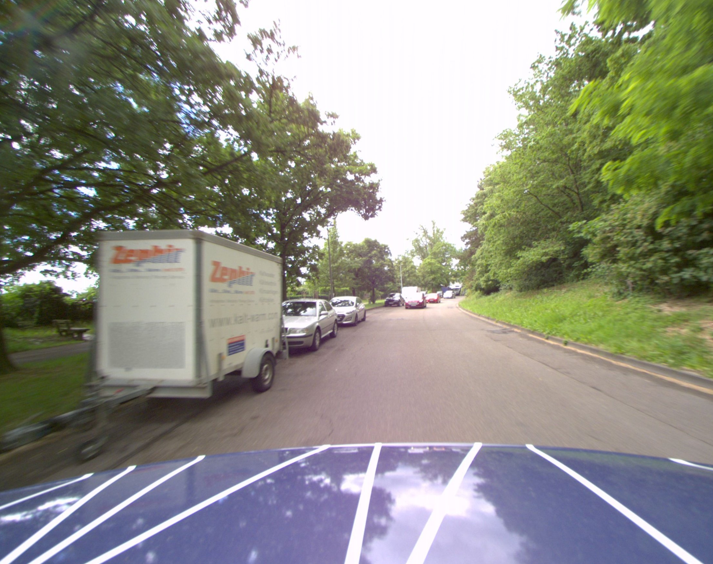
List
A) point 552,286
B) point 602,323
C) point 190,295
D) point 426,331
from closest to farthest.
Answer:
point 190,295, point 602,323, point 426,331, point 552,286

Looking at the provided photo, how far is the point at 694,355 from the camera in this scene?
4800 millimetres

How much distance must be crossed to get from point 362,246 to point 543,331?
22.4m

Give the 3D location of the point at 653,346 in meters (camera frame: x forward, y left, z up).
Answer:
(5.49, -6.04, -1.30)

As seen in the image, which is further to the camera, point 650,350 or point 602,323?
point 602,323

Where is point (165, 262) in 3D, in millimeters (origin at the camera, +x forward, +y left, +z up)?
(3737, 2270, 227)

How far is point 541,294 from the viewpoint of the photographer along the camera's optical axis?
625 inches

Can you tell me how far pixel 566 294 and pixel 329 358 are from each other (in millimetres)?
12099

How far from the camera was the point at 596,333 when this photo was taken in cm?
694

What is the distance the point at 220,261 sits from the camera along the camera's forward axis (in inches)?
176

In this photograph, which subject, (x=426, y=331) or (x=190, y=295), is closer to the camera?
(x=190, y=295)

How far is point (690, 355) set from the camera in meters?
4.81

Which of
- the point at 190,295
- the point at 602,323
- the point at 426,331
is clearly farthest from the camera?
the point at 426,331

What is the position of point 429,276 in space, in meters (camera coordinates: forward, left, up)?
(71.98, -18.33, 1.36)

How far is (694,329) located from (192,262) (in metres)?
9.11

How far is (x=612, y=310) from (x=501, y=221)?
10.1 meters

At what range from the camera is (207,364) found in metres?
3.95

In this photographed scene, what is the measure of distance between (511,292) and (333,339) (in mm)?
15009

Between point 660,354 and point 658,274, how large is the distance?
3.16 meters

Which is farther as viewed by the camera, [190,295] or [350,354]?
[350,354]

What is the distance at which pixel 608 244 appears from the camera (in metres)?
8.61

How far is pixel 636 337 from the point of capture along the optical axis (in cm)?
593

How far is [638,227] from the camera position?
697 centimetres
